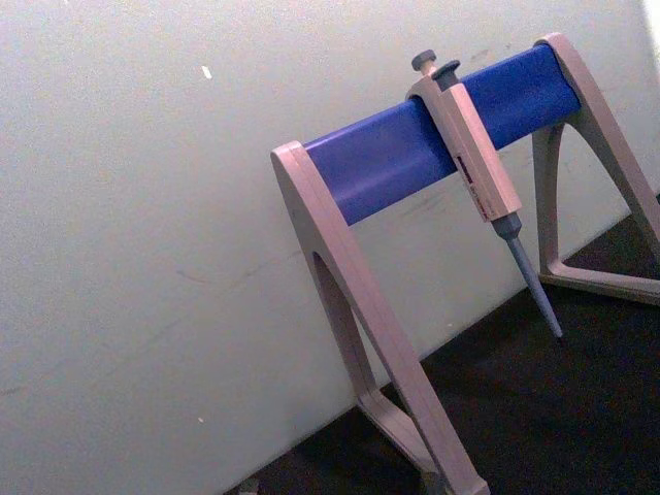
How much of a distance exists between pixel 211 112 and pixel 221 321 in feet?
0.619

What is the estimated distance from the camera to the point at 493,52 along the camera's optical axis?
428 mm

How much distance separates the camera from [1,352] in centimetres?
32.7

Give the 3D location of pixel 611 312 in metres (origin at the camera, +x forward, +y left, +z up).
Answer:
(0.311, -0.216, -0.055)

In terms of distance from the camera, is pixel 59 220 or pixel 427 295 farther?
pixel 427 295

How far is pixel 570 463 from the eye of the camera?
0.695ft

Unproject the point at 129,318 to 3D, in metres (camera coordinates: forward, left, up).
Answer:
(0.356, 0.178, -0.068)

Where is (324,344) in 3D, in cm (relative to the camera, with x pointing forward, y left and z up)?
(41.9, 0.8, -10.7)

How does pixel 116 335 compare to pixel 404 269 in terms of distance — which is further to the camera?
pixel 404 269

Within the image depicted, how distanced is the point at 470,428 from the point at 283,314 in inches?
7.87

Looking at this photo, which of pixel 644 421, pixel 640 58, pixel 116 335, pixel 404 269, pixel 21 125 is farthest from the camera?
pixel 640 58

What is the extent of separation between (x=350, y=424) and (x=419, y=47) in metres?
0.361

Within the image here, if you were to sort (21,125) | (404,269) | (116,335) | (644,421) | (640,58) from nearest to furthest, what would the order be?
(644,421) → (21,125) → (116,335) → (404,269) → (640,58)

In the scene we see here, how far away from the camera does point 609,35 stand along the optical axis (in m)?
0.473

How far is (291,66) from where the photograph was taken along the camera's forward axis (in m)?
0.362

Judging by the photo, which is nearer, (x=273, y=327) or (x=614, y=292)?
(x=614, y=292)

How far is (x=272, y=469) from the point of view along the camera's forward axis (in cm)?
33.3

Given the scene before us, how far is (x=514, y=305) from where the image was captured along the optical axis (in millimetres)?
394

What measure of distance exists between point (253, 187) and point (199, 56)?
11.7 centimetres

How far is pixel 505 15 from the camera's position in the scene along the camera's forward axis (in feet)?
1.398

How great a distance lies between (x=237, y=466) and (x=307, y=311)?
0.173m

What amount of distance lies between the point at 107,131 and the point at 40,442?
274 millimetres

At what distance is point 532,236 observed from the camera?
472 mm
